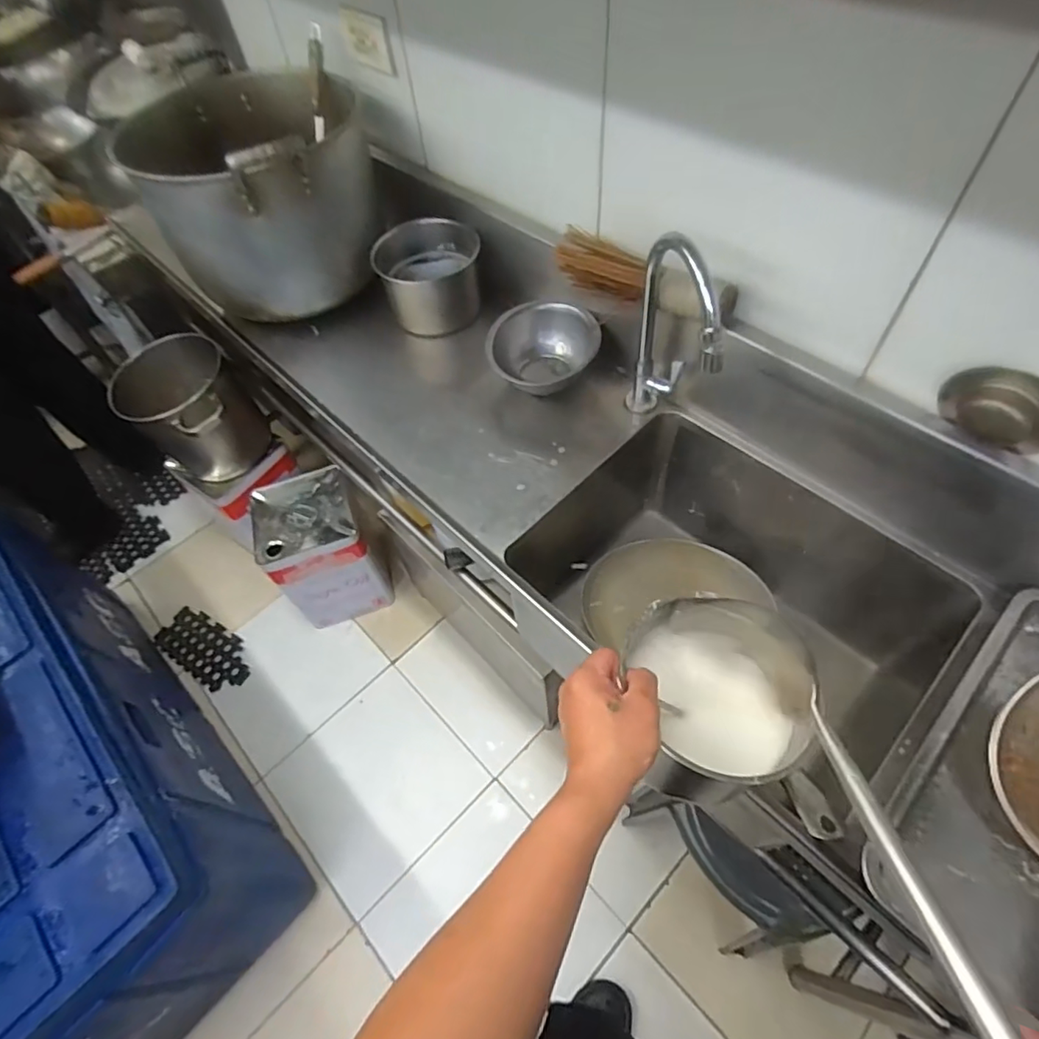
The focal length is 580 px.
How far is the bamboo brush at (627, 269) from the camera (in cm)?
75.0
